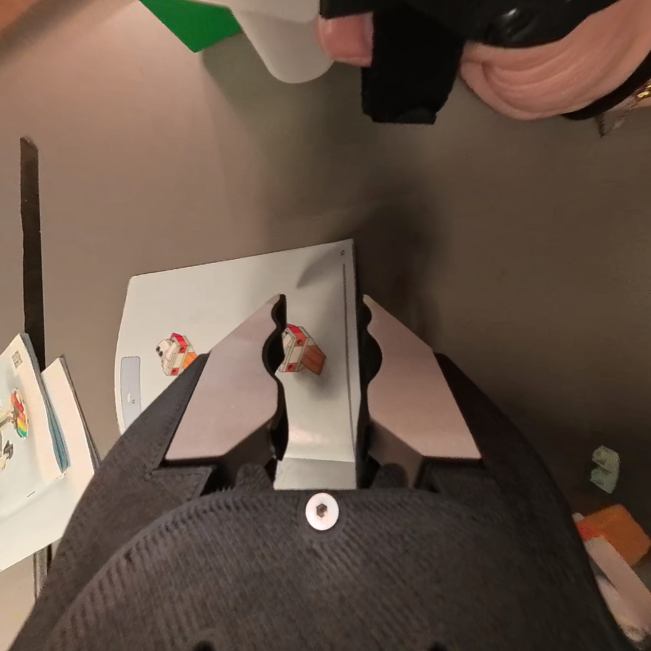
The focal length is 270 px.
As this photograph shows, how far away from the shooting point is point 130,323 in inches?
7.65

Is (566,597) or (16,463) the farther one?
(16,463)

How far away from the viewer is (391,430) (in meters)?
0.069

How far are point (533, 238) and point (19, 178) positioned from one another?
1.374 feet

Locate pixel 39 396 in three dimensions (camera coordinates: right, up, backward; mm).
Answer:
(-237, -59, -226)

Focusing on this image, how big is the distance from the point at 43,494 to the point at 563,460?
1.159 ft

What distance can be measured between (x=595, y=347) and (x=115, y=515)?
0.178 meters

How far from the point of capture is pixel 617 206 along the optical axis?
123 mm

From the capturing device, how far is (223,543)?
46mm

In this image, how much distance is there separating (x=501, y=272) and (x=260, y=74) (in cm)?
19.8

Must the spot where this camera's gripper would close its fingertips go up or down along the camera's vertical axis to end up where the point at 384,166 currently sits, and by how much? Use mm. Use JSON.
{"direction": "up", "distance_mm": 75}

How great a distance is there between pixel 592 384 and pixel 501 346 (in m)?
0.039

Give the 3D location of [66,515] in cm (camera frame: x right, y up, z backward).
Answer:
(-19.7, -14.5, -20.8)

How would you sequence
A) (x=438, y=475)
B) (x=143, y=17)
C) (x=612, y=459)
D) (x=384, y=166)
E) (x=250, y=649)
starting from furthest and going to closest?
(x=143, y=17), (x=384, y=166), (x=612, y=459), (x=438, y=475), (x=250, y=649)

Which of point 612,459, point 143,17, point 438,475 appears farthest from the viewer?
point 143,17

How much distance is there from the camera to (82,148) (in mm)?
232

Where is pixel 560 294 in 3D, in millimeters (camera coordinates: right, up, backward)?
(110, 15, -127)

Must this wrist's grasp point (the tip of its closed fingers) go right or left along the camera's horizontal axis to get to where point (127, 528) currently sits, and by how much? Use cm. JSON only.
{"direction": "left", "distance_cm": 3.7}

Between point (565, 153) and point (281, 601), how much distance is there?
0.193 metres

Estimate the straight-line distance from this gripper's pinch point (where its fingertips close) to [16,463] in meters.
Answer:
0.296

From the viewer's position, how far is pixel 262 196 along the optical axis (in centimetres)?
17.8

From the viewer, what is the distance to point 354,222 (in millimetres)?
159

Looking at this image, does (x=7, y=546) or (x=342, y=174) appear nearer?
(x=342, y=174)

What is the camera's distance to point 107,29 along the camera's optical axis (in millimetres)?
230

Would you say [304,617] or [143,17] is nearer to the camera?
[304,617]

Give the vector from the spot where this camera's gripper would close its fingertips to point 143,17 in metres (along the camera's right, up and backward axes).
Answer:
(-0.145, 0.230, -0.066)

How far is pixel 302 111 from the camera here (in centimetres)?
17.2
